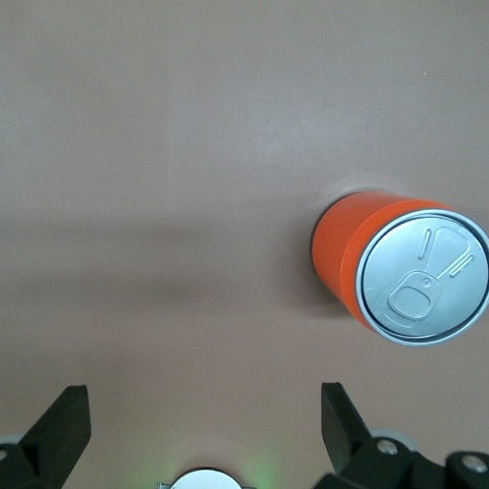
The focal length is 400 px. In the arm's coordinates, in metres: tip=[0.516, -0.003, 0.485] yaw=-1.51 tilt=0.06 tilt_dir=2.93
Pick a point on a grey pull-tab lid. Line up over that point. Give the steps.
Grey pull-tab lid: at (427, 267)
Spot straight below the gripper: (227, 229)
Offset right in the image ≈ 0.231 m
Offset up in the image ≈ -0.018 m
Image right, in the arm's axes = (cos(yaw), sin(yaw)) = (cos(-1.51), sin(-1.51)) = (0.061, -0.998)
Image up, in the arm's axes = (-sin(yaw), cos(yaw)) = (0.998, 0.061)
Move = offset right × image right + offset up × image up = 0.231 × (0.061, -0.998) + (-0.018) × (0.998, 0.061) = (-0.004, -0.232) m
Goal = tip + move = (0.516, -0.003) + (-0.004, -0.232) = (0.512, -0.235) m
Distance to move = √((-0.004)² + (-0.232)²) = 0.232 m
Lined up to begin with (within 0.02 m)? 0.232 ≥ 0.02, so no
